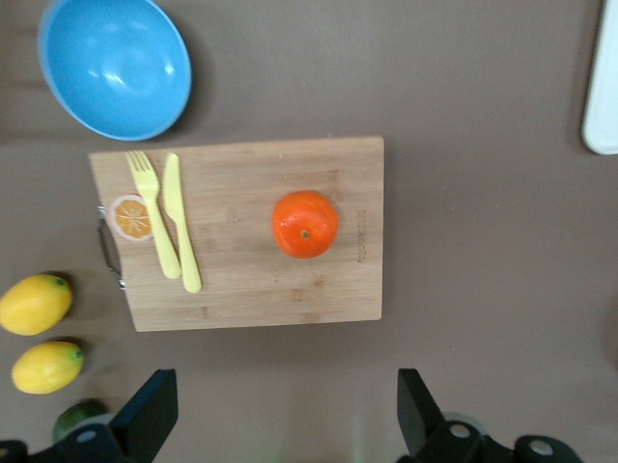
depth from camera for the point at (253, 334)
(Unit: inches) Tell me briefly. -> About 20.3in from the camera.
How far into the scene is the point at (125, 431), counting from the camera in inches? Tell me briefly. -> About 4.4in.
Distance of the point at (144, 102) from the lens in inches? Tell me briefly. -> Roughly 15.4in from the viewpoint.
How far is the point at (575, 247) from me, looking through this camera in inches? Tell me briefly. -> 18.8in, roughly.
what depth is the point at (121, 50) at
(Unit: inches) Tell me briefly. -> Roughly 14.8in from the viewpoint.
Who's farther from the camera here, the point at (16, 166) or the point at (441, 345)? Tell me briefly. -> The point at (441, 345) is the more distant one.
